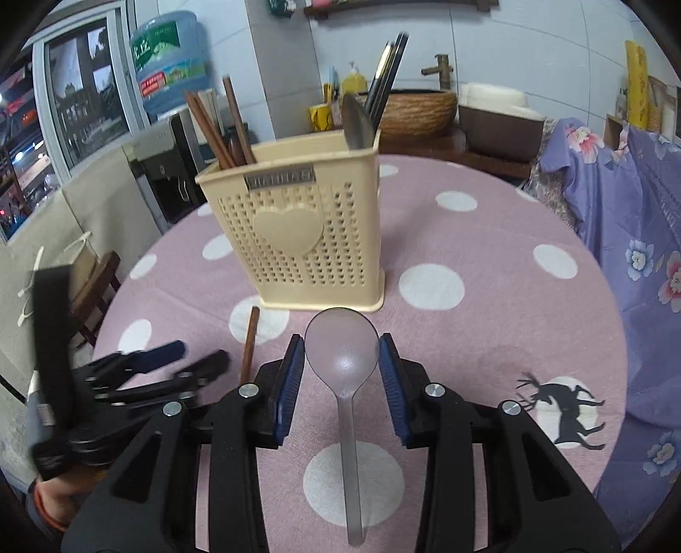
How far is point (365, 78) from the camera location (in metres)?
0.87

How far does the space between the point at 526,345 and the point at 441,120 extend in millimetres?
667

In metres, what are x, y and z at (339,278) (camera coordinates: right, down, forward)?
(-0.002, 0.003, 0.229)

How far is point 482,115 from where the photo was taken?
0.46 metres

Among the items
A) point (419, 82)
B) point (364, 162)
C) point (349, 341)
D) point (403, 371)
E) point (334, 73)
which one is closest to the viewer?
point (403, 371)

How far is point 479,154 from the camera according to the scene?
54.6 cm

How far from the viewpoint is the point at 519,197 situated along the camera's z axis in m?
0.38

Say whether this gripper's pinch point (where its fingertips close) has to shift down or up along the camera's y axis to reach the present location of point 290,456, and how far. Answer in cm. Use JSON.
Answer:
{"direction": "down", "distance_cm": 10.0}

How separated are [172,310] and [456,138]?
0.82 meters

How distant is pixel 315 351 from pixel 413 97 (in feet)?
2.25

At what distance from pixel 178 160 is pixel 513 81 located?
4.042ft

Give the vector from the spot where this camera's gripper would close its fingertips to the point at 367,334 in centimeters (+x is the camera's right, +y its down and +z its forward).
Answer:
(1.2, -0.7, 0.0)

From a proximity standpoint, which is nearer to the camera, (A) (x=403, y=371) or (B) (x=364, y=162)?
(A) (x=403, y=371)

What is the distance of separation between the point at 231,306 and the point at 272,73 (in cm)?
84.0

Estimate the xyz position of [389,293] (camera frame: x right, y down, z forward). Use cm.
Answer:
(4.9, 1.9, 26.7)

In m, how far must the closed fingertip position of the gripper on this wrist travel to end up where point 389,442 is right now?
0.10

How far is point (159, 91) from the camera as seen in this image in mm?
530

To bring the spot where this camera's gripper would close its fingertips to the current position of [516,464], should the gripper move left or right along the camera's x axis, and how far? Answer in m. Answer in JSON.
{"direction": "right", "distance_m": 0.042}

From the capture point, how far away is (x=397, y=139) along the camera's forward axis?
659mm

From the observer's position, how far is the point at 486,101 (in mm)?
424

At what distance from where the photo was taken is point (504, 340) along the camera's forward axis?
201 millimetres

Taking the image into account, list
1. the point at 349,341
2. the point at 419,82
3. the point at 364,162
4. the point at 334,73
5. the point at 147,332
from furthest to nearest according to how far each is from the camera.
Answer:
the point at 334,73 > the point at 419,82 > the point at 147,332 > the point at 364,162 > the point at 349,341

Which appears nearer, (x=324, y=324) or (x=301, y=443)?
(x=324, y=324)

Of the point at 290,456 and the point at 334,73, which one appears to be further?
the point at 334,73

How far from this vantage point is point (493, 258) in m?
0.28

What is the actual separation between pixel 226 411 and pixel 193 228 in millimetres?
496

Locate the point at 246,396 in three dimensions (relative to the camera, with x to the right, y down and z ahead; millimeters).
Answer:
(-30, 39, 73)
